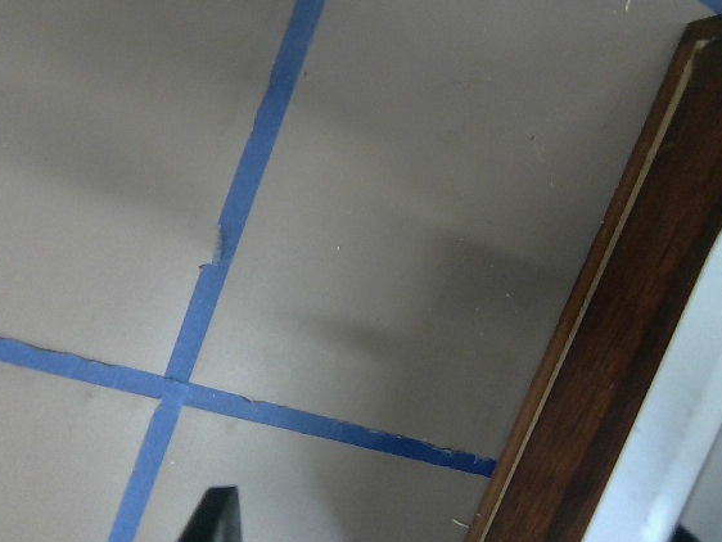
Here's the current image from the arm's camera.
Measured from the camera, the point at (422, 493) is twenty-nine centimetres away.
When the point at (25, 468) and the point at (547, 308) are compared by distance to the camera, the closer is the point at (25, 468).
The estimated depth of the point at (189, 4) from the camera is twenty-one centimetres.
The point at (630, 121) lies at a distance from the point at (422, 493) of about twenty centimetres.
